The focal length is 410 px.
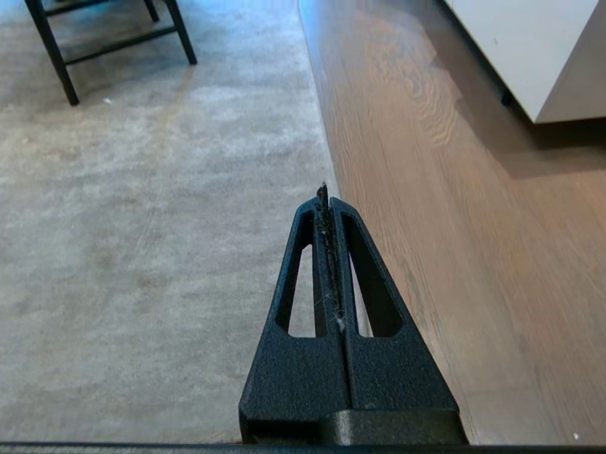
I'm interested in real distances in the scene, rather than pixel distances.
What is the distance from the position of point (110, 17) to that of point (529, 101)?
5.022 ft

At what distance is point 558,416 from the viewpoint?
68.6 centimetres

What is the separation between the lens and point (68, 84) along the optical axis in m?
1.192

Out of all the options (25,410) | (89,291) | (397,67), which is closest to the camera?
(25,410)

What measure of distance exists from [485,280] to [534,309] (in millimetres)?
102

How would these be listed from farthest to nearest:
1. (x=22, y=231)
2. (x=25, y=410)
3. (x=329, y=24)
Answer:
(x=329, y=24), (x=22, y=231), (x=25, y=410)

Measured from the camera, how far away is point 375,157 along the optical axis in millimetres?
1075

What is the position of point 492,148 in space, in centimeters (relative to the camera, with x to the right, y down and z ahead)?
(49.9, -20.8, 108.5)

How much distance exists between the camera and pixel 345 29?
4.835ft

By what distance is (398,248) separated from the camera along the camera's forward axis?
0.898 meters

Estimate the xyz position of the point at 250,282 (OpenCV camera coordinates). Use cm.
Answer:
(-11.3, 11.6, 84.7)

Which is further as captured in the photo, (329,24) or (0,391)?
(329,24)

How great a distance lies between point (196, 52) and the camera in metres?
1.401

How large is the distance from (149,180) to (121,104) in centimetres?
37.0

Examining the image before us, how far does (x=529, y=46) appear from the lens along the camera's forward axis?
3.164 feet

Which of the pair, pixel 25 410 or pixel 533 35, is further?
pixel 533 35

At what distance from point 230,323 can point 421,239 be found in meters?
0.456

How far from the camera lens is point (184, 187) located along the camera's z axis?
1016mm

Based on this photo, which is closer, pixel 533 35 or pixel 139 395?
pixel 139 395

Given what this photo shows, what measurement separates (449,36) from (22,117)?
143.0 centimetres

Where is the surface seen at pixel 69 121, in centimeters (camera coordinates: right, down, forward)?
(-70.2, -31.7, 118.8)

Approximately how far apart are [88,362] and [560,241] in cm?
101.1

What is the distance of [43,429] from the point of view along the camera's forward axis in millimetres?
682
